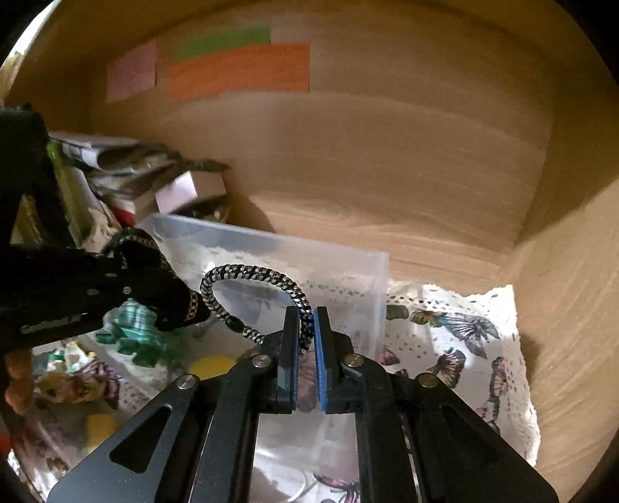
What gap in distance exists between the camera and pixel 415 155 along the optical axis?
23.6 cm

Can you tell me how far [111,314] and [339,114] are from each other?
0.313 m

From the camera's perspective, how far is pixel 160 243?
0.257m

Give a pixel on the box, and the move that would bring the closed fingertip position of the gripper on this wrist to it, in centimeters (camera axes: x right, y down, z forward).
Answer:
[271,240], offset (-3.0, -5.1, 8.2)

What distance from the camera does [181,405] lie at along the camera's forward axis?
0.053 m

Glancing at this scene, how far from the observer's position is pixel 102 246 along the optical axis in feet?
0.858

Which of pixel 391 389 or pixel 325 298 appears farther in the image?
pixel 325 298

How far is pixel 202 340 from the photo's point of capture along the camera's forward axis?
0.197 meters

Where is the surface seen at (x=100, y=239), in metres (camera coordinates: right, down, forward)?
(-0.298, -0.026, 0.256)

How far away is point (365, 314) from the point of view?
0.228 meters

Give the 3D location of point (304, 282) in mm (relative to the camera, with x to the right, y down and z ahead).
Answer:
(0, 27, 253)

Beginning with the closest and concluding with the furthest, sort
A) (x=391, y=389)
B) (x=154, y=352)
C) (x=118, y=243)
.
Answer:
1. (x=391, y=389)
2. (x=118, y=243)
3. (x=154, y=352)

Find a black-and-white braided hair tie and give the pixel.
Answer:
(252, 273)

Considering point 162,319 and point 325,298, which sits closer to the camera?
point 162,319

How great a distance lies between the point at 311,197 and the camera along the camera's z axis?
0.998 ft

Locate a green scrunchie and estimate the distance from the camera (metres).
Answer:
(135,337), 0.158 metres

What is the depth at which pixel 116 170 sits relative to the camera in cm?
22.3

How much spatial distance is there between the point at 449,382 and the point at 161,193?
0.385 meters

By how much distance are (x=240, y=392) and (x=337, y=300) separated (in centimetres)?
18.9

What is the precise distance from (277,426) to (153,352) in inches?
4.50

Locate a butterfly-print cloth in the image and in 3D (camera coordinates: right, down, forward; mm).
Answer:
(457, 348), at (150, 90, 187)

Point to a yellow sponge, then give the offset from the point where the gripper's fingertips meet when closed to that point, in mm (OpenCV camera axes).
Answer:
(211,366), offset (-68, 43, 22)
